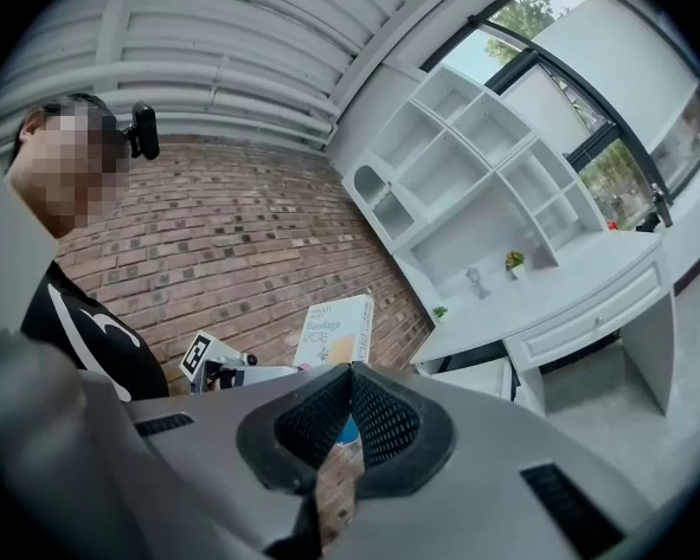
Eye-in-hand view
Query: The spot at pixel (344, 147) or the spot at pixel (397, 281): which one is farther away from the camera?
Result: spot at pixel (344, 147)
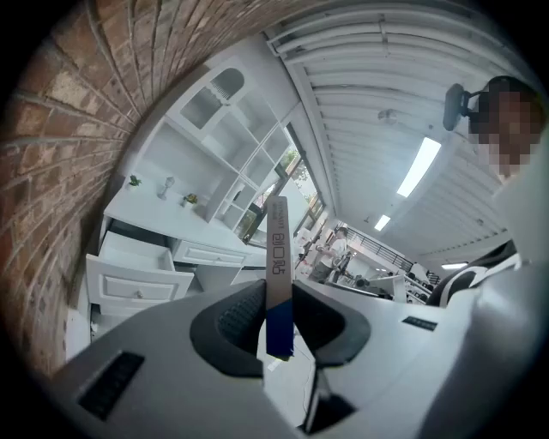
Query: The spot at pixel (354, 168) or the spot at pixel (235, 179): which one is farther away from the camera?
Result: spot at pixel (354, 168)
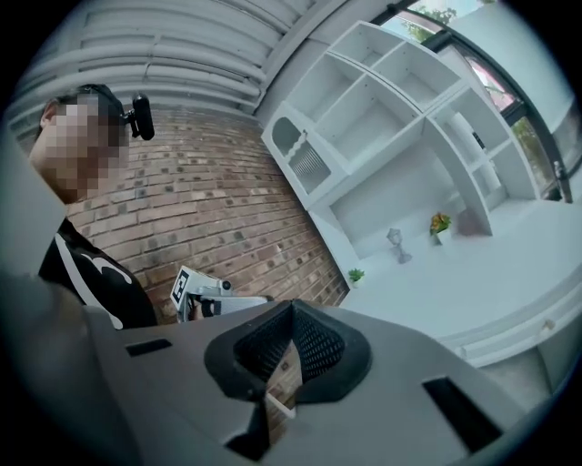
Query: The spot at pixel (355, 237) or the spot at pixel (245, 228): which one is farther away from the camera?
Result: spot at pixel (355, 237)
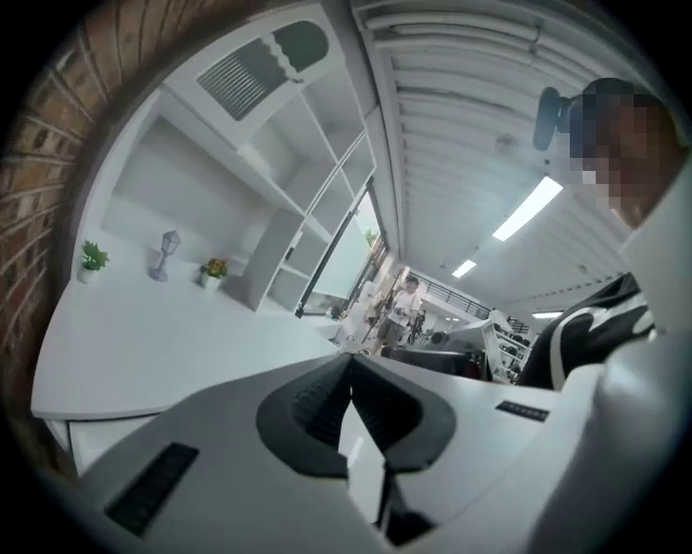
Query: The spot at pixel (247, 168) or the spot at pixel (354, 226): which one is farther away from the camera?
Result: spot at pixel (354, 226)
